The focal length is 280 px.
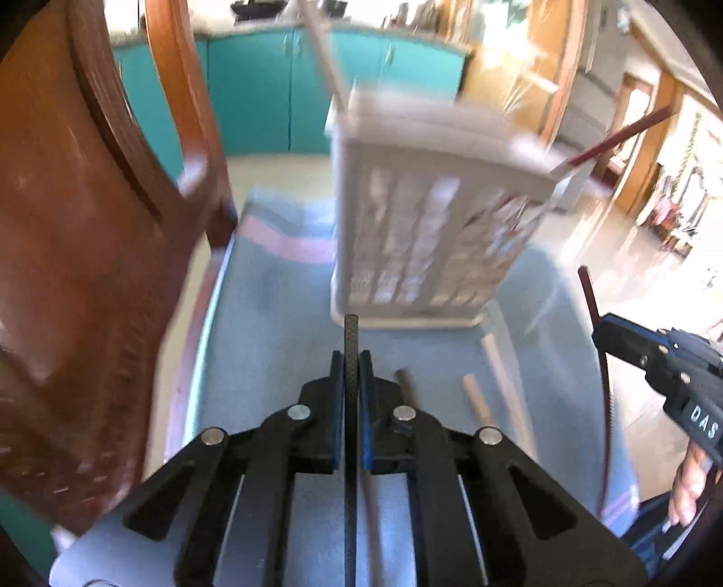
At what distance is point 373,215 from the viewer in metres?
0.14

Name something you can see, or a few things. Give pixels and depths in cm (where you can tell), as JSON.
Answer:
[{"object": "red chopstick", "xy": [589, 292]}, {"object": "white slotted utensil basket", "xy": [429, 225], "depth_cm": 14.1}, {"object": "carved wooden chair", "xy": [81, 270]}, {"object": "black chopstick", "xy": [351, 337], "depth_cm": 12.5}, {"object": "blue cloth", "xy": [270, 325], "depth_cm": 20.1}]

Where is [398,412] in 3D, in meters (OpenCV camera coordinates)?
(0.013, 0.033, 0.071)

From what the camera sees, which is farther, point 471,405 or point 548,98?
point 548,98

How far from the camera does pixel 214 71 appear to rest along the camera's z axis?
2.927 feet

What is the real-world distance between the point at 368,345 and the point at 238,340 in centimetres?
9.6

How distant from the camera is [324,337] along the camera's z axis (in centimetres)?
20.2

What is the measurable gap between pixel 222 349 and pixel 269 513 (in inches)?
6.41

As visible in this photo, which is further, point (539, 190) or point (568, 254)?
point (568, 254)

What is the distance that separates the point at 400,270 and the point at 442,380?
87mm

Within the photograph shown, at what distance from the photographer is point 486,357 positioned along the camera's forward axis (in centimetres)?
20.0

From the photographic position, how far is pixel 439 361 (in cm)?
19.7

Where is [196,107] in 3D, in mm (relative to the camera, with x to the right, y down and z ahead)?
(-126, -151, 164)

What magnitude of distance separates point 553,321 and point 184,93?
396mm

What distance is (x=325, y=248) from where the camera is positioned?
266 mm

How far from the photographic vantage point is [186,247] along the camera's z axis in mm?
145

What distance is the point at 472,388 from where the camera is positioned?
0.18m

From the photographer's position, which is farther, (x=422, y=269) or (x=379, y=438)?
(x=422, y=269)
